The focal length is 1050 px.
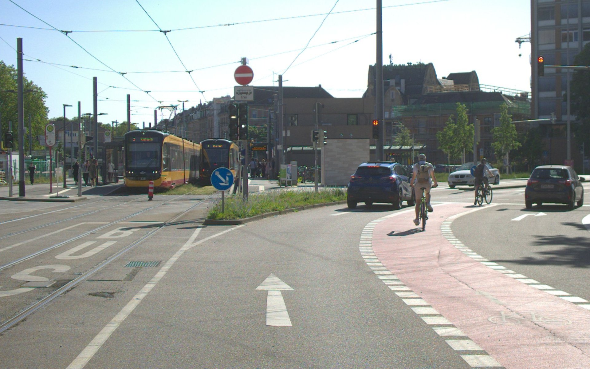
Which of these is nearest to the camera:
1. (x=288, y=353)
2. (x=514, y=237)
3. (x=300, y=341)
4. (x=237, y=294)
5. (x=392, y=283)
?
(x=288, y=353)

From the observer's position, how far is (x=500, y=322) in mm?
10417

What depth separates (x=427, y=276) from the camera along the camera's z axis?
14.8 meters

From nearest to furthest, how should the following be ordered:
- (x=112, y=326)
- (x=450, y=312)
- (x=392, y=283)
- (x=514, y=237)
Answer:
(x=112, y=326)
(x=450, y=312)
(x=392, y=283)
(x=514, y=237)

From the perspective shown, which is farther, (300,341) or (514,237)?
(514,237)

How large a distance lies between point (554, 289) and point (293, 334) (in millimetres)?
5050

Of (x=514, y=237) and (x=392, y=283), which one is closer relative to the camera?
(x=392, y=283)

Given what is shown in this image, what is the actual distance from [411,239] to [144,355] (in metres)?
14.1

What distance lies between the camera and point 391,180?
114ft

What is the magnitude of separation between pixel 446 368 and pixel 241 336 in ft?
7.09

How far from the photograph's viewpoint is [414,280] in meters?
14.3

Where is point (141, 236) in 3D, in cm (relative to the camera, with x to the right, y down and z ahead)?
(-321, 117, 2227)

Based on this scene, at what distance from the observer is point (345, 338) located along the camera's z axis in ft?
30.9

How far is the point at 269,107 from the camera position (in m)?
31.2

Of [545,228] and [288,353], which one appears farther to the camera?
[545,228]

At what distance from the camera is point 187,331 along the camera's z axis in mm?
9640

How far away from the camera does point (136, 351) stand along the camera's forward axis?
866 centimetres

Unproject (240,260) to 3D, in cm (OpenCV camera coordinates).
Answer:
(-86, 128, 1707)

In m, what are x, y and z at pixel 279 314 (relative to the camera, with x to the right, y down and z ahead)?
(-0.14, 1.37, 10.91)

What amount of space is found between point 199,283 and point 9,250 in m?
6.47

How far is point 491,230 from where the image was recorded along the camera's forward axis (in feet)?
83.7

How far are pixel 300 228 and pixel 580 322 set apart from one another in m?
15.4

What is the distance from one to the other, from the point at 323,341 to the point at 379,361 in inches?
37.6
